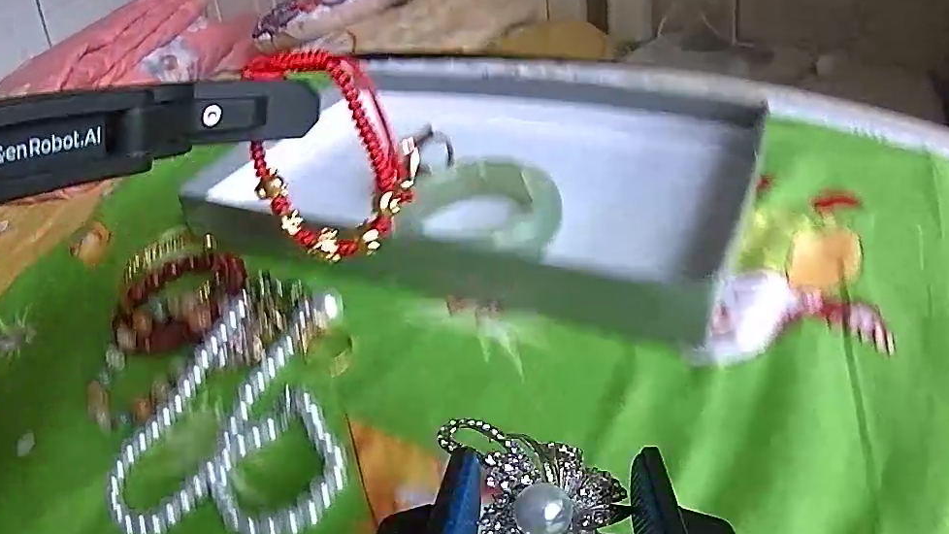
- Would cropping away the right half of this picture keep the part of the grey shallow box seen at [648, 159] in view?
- No
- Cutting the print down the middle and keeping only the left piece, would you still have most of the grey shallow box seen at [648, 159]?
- No
